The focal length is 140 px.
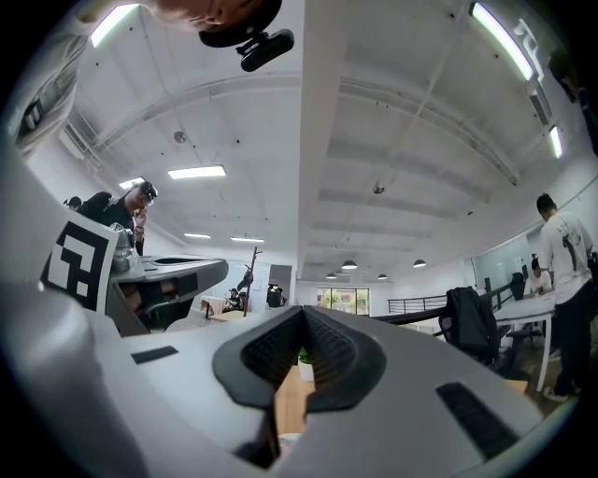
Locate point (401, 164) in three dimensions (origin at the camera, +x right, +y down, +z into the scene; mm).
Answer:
(1885, -1390, 2196)

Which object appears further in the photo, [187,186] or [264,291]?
[264,291]

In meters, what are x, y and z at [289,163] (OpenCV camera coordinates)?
(-0.256, -1.477, 2.631)

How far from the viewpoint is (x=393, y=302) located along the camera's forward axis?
5625 mm

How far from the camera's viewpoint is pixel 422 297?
447.0 centimetres

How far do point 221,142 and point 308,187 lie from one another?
2182mm

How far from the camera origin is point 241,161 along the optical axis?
100.25 inches

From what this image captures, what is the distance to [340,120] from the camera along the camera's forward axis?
67.46 inches

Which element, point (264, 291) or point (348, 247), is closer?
point (264, 291)

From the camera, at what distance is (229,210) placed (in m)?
4.279

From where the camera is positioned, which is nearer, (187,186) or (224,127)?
(224,127)

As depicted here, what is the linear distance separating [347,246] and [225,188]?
4.682 meters

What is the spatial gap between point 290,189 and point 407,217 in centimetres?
362.8

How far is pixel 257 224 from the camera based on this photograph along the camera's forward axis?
506.3cm

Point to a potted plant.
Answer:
(303,355)

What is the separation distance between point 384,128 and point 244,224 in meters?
4.992

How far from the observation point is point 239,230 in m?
5.555

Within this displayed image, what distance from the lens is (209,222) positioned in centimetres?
509.2
